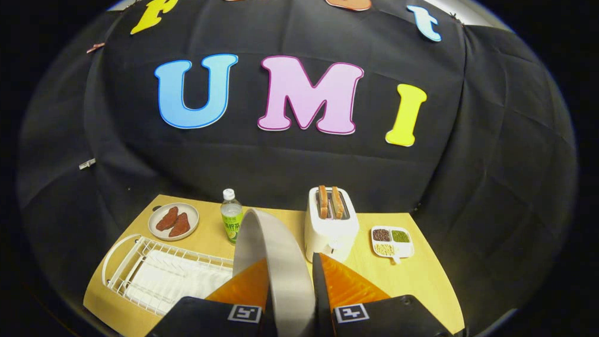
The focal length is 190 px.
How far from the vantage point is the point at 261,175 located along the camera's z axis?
0.741 m

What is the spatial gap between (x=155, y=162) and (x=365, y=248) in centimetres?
91.2

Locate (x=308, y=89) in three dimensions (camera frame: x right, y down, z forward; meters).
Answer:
(0.028, -0.301, 0.595)

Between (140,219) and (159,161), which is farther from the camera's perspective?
(159,161)

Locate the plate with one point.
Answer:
[277, 290]

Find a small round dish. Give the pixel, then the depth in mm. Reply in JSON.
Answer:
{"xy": [173, 221], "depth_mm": 540}

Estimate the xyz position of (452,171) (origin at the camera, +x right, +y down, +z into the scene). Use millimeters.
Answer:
(767, 5, 753)

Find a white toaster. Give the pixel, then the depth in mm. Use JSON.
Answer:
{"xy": [331, 223], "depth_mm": 438}

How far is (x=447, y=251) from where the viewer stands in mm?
722

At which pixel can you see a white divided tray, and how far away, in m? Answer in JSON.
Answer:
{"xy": [392, 241], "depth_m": 0.548}

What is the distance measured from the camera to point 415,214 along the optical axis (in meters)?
0.985

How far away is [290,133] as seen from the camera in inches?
26.36

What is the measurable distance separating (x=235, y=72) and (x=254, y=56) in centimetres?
8.8

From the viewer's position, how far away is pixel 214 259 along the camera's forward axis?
1.383 feet

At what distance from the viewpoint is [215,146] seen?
667 millimetres

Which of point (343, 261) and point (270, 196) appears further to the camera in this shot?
point (270, 196)

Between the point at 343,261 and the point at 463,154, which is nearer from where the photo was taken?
the point at 343,261

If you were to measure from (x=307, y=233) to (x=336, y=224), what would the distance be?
3.88 inches

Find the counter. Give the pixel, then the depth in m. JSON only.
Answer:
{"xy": [426, 278], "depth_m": 0.397}

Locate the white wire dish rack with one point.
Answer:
(153, 269)

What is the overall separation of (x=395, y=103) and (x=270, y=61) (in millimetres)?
484

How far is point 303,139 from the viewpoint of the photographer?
684mm

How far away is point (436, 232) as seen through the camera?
32.25 inches
